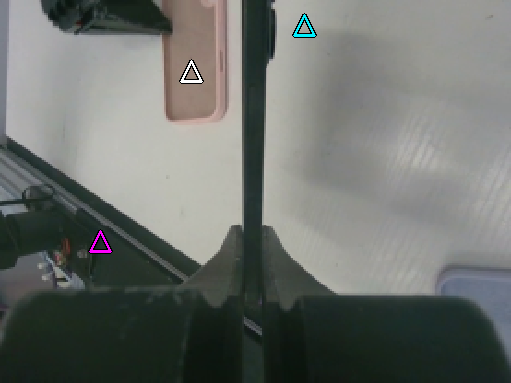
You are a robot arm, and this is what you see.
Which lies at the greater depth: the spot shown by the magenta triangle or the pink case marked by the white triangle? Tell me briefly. The spot shown by the magenta triangle is more distant.
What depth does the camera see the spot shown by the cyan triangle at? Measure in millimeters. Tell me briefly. 245 mm or so.
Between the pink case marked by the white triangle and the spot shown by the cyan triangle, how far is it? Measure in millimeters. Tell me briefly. Roughly 122 mm.
